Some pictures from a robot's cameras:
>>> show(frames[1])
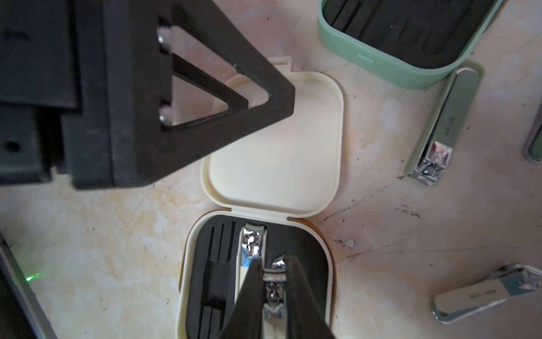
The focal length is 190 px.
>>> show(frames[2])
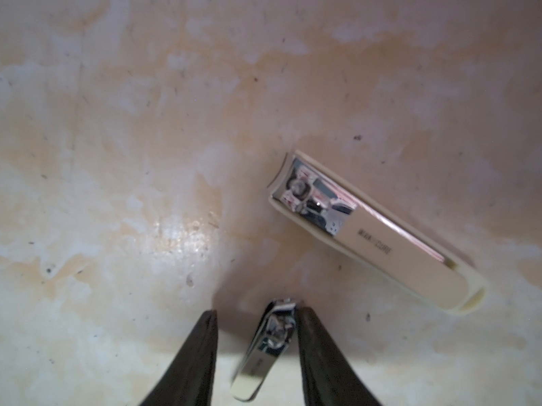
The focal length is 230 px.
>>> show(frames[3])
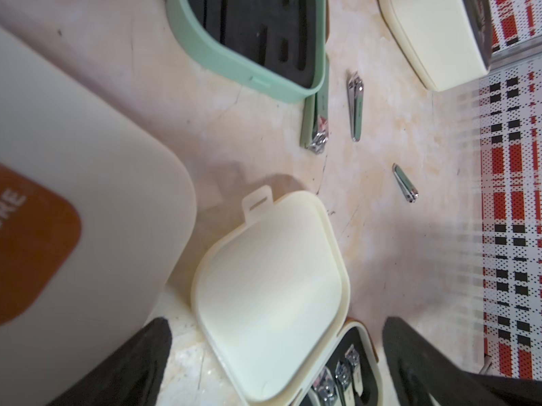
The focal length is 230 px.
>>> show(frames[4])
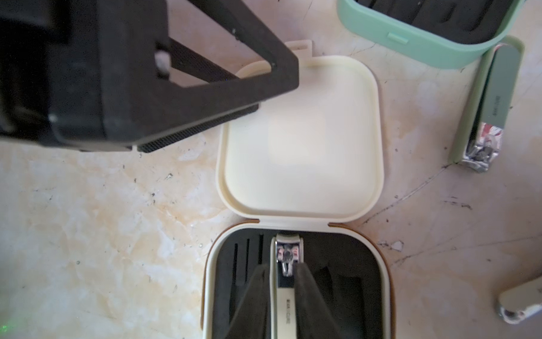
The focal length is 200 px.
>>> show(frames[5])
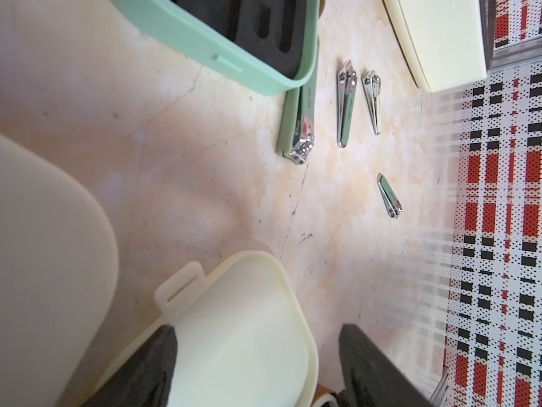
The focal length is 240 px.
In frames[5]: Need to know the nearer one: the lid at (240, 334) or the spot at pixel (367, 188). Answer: the lid at (240, 334)
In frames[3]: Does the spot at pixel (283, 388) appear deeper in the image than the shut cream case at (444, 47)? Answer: nope
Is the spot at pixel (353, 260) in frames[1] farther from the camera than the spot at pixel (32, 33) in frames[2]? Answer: yep
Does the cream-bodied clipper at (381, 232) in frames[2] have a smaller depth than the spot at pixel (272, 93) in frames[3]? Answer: yep
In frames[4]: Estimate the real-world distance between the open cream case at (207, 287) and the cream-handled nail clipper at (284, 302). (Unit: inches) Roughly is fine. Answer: 2 inches
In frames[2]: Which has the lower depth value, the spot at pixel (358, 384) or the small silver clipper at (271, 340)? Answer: the spot at pixel (358, 384)
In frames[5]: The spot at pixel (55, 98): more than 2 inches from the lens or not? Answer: yep
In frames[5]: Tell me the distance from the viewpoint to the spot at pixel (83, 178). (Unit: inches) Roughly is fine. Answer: 3 inches
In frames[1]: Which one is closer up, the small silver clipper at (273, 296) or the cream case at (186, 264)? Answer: the small silver clipper
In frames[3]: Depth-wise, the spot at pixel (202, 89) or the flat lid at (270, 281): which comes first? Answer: the spot at pixel (202, 89)
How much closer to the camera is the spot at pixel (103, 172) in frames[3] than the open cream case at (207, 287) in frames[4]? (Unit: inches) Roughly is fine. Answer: 2 inches
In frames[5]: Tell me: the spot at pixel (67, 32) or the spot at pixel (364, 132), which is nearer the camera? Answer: the spot at pixel (67, 32)
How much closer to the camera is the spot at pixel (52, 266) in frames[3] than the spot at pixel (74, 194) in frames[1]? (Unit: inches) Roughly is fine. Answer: 5 inches
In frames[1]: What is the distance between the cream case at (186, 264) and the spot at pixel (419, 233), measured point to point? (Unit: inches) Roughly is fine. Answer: 7 inches
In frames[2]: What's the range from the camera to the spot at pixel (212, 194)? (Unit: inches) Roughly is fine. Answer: 3 inches
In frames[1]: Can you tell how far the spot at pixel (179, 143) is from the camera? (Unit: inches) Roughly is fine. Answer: 3 inches
